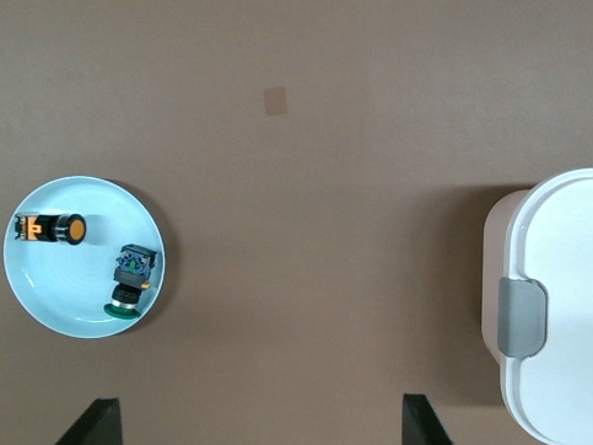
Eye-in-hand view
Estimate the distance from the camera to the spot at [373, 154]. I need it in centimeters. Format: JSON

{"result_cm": 52.4}

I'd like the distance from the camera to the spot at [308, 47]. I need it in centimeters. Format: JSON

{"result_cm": 51.4}

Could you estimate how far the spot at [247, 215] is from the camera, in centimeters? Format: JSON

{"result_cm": 53.7}

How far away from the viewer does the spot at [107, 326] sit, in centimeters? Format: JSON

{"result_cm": 54.5}

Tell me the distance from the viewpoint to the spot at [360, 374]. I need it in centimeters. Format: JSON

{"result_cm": 55.3}

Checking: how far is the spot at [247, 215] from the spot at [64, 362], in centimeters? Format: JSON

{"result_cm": 28.4}

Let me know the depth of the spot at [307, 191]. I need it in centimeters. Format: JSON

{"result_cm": 53.1}

